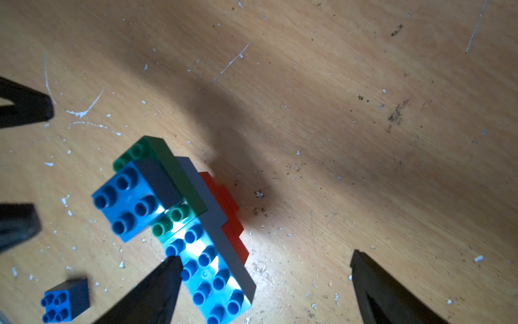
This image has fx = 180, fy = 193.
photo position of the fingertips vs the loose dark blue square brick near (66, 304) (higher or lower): Higher.
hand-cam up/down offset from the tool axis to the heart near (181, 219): Up 0.3 inches.
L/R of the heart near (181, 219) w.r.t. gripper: Left.
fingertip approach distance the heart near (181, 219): 0.9 inches.
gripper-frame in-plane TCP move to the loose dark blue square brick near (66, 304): Left 8.4 inches and down 5.1 inches.
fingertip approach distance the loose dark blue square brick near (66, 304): 1.8 inches.
